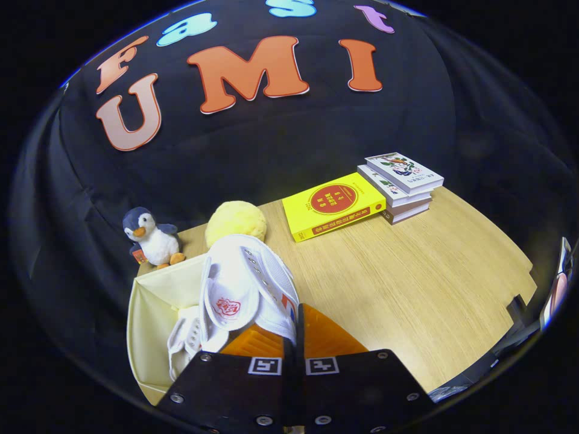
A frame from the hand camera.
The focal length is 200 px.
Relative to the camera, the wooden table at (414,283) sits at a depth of 0.329 meters.
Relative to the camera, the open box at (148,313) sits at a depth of 0.261 meters.
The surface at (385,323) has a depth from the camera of 0.276 meters.
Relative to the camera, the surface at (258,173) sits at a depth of 0.706 meters.
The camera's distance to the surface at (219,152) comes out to 0.629 meters.
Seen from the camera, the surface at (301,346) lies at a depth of 0.081 meters.
